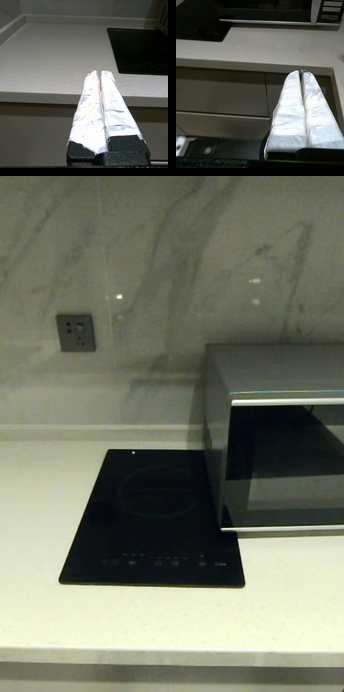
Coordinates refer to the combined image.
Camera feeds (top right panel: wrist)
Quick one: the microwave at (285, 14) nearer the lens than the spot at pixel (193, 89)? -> Yes.
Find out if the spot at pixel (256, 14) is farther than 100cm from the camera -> No.
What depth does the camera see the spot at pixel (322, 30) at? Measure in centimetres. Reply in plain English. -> Looking through the camera, the spot at pixel (322, 30) is about 59.9cm away.
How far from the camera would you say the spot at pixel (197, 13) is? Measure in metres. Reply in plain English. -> Looking through the camera, the spot at pixel (197, 13) is about 0.804m away.
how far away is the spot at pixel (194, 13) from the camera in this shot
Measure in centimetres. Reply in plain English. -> The camera sees the spot at pixel (194, 13) at a depth of 80.5cm.
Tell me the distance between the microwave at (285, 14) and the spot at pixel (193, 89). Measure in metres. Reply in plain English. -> The Euclidean distance from the microwave at (285, 14) to the spot at pixel (193, 89) measures 0.508m.
